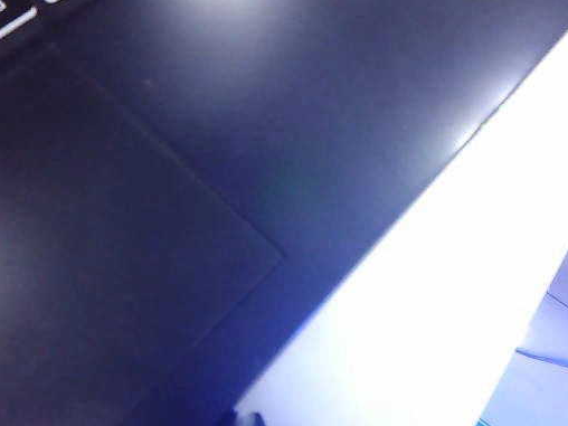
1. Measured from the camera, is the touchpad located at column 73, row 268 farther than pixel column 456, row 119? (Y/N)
N
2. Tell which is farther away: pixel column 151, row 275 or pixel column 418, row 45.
pixel column 418, row 45
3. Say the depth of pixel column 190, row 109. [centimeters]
approximately 10.8 centimeters
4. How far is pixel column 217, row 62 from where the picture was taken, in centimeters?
approximately 11.3 centimeters
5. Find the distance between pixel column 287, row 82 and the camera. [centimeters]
approximately 11.3 centimeters
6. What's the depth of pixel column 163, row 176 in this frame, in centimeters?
approximately 10.1 centimeters
